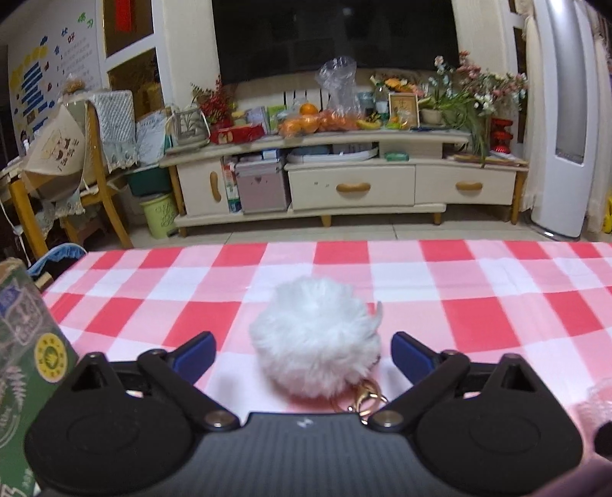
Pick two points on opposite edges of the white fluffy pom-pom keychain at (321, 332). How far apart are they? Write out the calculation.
Physical span ≈ 5.8 cm
Opposite edges: (283, 387), (352, 289)
Span in pixels = √((352 - 283)² + (387 - 289)²) = 120 px
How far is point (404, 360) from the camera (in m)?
0.11
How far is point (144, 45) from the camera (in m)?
0.98
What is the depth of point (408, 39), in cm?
88.2
